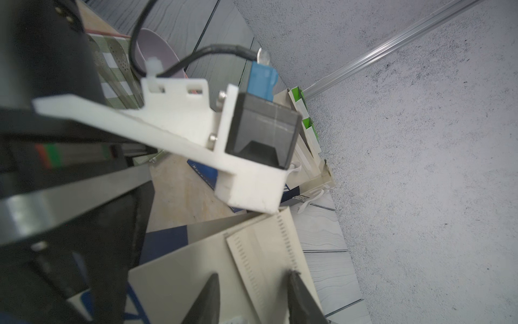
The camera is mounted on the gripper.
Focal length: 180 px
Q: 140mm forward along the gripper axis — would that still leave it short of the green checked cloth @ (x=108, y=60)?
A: Yes.
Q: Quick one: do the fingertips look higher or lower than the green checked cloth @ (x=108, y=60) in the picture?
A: Lower.
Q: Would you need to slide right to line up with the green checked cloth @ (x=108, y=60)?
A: No.
